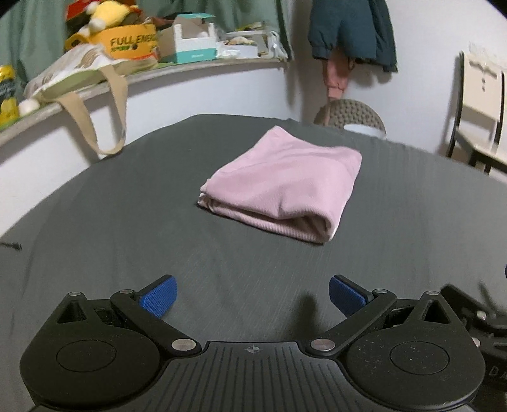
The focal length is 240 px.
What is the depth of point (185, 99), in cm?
57.6
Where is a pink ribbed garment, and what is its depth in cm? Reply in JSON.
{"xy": [291, 186], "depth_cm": 22.1}
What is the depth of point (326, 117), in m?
1.29
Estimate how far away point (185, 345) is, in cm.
6.2
